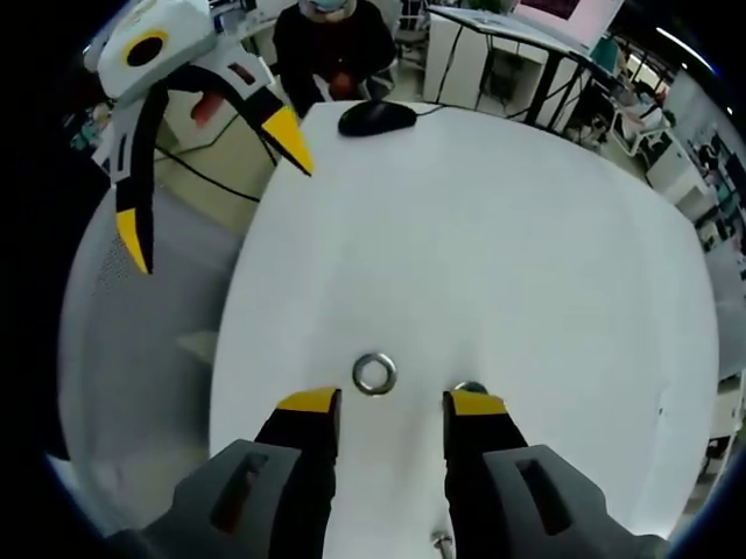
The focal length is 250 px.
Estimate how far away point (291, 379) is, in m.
0.184
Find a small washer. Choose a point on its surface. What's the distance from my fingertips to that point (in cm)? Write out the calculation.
Where the fingertips would meet: at (389, 397), depth ≈ 12.5 cm
Small washer: at (371, 358), depth ≈ 18.9 cm
Ahead = object depth - fingertip depth = 18.9 - 12.5 = 6.4 cm
Right of the fingertips ≈ -1.2 cm
Down from the fingertips ≈ -0.4 cm
Distance = sqrt(ahead^2 + right^2 + down^2) = sqrt(6.4^2 + (-1.2)^2 + (-0.4)^2) = 6.5 cm
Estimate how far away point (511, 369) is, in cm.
18.2
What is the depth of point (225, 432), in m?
0.164
